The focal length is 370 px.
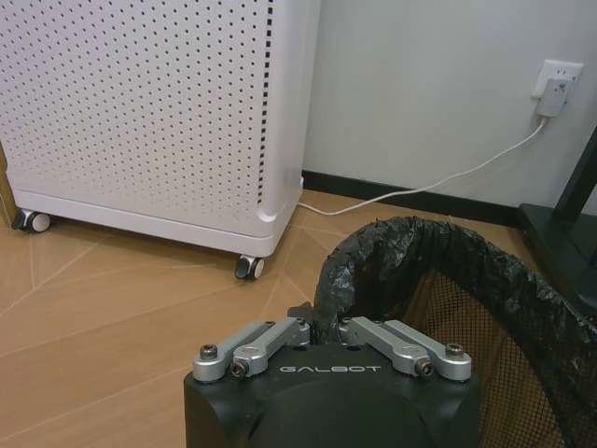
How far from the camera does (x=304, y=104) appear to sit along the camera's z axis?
2.468ft

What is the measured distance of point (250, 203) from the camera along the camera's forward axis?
2.129 feet

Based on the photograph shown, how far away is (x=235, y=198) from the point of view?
64.9cm

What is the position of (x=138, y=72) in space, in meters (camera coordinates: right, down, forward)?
(-0.255, -0.249, 0.577)

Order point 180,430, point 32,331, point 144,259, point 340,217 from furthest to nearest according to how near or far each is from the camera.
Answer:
point 340,217 > point 144,259 > point 32,331 > point 180,430

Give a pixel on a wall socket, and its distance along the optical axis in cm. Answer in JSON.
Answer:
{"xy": [557, 82], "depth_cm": 84.9}

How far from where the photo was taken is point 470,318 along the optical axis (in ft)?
0.92

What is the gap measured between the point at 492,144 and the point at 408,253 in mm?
875

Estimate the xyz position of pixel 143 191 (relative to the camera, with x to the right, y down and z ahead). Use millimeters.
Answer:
(-292, -70, 681)

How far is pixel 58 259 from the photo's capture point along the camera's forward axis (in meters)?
0.72

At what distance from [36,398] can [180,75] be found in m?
0.49

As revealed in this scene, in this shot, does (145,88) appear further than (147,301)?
No

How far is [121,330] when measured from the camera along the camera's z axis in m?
0.59

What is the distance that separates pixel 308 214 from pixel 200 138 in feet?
1.48

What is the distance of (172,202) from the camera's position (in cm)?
67.9

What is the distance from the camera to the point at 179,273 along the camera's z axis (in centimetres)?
72.7

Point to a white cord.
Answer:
(403, 193)

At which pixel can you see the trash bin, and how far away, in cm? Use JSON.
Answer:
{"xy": [438, 280], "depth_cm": 27.6}

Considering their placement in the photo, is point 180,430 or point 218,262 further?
point 218,262

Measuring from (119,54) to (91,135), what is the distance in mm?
160
